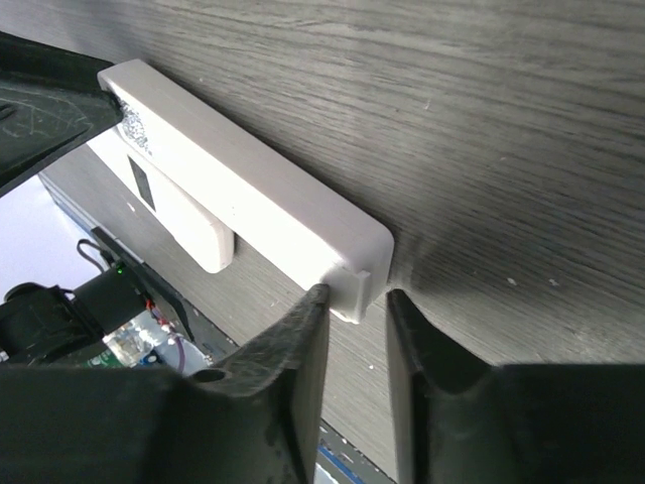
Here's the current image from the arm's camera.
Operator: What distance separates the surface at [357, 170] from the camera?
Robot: 136 millimeters.
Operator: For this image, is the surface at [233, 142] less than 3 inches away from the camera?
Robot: No.
